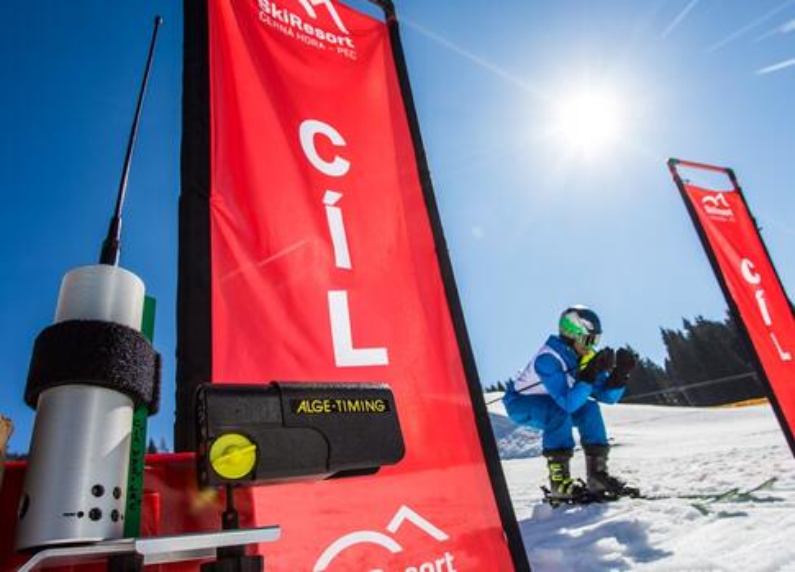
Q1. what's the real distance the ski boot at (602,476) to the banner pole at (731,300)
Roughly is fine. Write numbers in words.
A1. one hundred thirty-seven centimetres

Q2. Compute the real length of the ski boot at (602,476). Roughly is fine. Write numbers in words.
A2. thirty-seven centimetres

